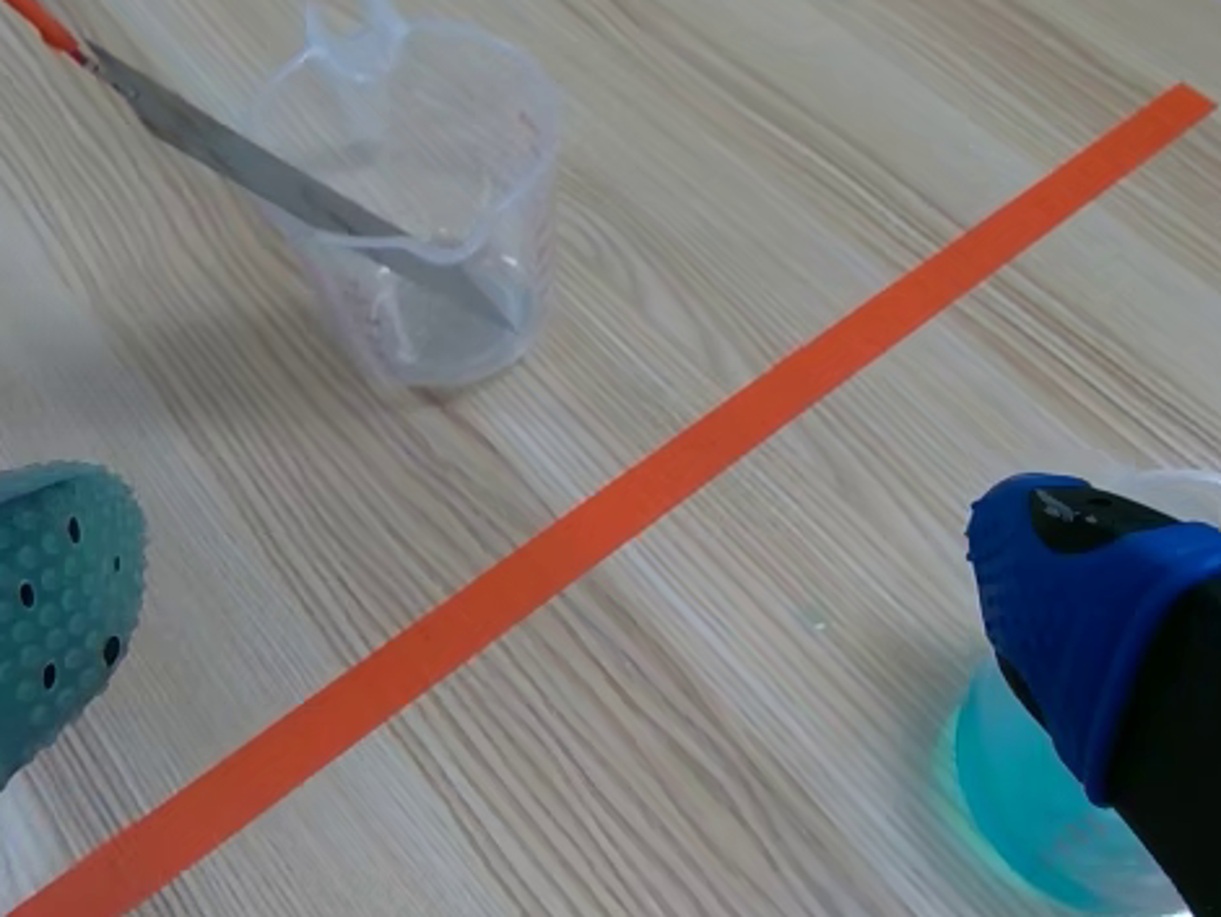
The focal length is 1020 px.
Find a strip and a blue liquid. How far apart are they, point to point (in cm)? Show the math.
Strip: pixel (131, 866), depth ≈ 27.4 cm
Blue liquid: pixel (1071, 848), depth ≈ 23.9 cm
Difference across the image ≈ 24.2 cm
Depth difference = 27.4 - 23.9 = 3.5 cm
Straight-line distance = sqrt(difference across the image^2 + depth difference^2) = sqrt(24.2^2 + 3.5^2) = 24.5 cm
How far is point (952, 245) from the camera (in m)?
0.388
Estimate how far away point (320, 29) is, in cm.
44.6
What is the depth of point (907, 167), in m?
0.410
